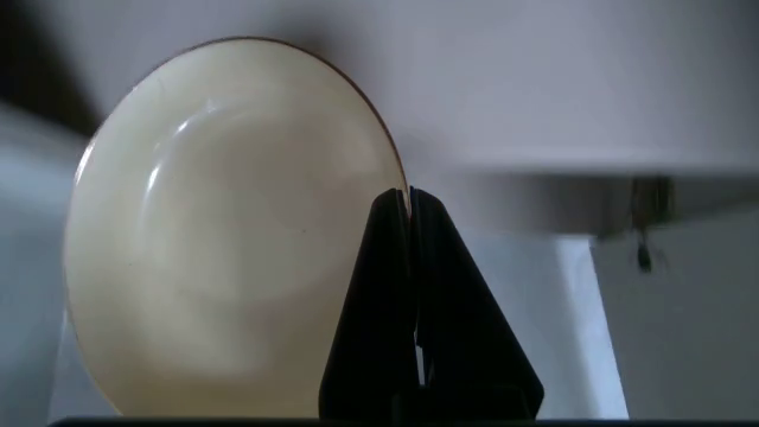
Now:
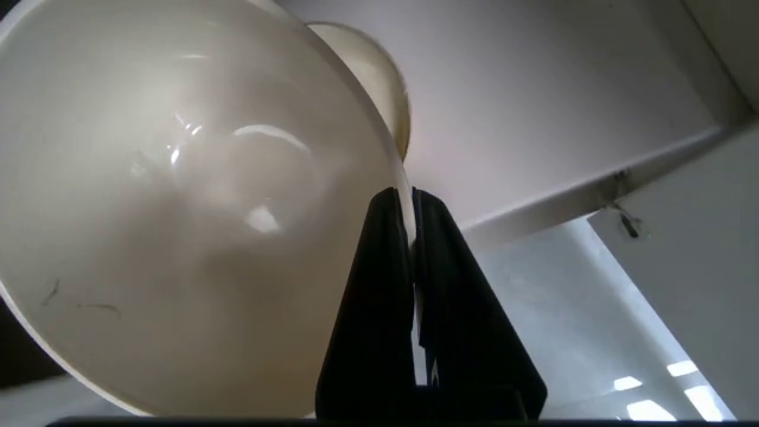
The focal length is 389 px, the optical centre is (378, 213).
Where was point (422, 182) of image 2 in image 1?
[522, 90]
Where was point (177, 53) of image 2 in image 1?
out of view
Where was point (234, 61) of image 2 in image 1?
out of view
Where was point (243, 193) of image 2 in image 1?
out of view
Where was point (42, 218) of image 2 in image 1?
out of view
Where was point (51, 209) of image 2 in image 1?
out of view
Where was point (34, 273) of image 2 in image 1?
out of view
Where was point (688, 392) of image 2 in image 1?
out of view
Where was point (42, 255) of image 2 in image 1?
out of view
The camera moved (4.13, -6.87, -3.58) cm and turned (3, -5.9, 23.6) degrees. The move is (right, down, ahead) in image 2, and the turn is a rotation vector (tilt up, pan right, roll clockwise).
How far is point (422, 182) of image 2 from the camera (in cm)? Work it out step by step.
In image 1: (522, 90)
Lens distortion: small
Corrected for the turn = (522, 90) rotated by (-3, 5.9, -23.6) degrees = (506, 51)
Shift in y = 51 - 182 = -131 px
Pixels from centre = 51 - 213 = -162 px
Depth = (focal length * move down - pixels from centre * move ahead) / shift = (389 * (-6.87) - (-162) * (-3.58)) / (-131) = (-2672.43 - 579.96) / (-131) = -3252.39 / (-131) = 24.8 cm
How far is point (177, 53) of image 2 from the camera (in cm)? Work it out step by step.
In image 1: out of view, so can't triangulate
Estimated depth: about 14.6 cm
